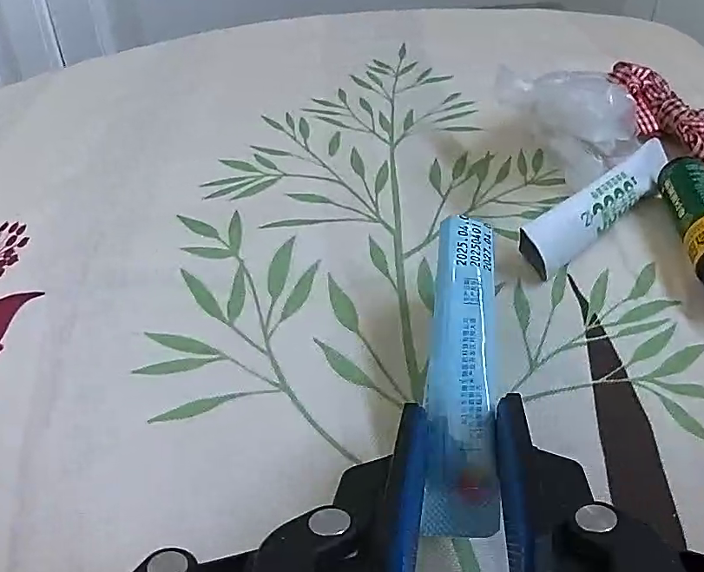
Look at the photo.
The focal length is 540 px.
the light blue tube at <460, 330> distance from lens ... 13.4 cm
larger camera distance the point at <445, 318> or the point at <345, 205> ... the point at <345, 205>
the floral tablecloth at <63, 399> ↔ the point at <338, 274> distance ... 10.4 cm
